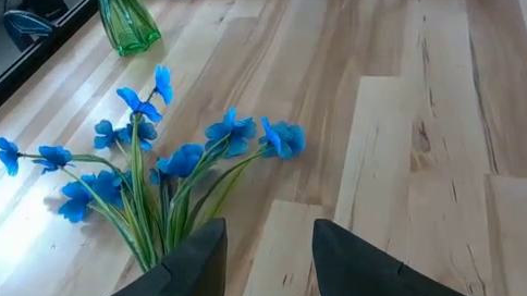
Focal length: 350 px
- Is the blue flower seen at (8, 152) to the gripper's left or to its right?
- left
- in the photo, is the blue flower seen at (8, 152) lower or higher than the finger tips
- higher
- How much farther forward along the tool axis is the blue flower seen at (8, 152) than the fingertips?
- 181 millimeters
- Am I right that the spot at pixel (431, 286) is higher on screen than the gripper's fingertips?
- no
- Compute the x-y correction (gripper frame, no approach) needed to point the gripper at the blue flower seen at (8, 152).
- left 204 millimeters / down 25 millimeters
